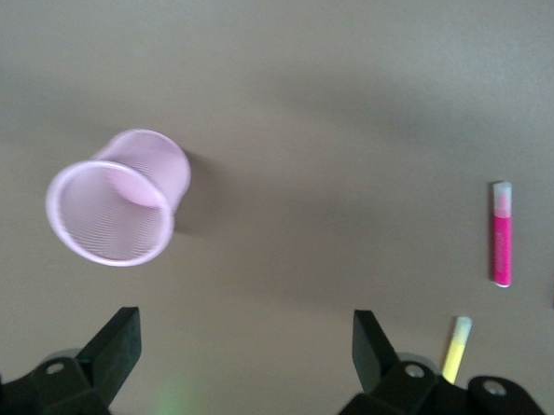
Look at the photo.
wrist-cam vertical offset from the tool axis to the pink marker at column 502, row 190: Up: 4.9 centimeters.
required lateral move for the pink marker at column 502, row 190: Right.
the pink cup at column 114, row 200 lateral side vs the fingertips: Left.
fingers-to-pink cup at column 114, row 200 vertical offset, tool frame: Up: 4.1 centimeters.
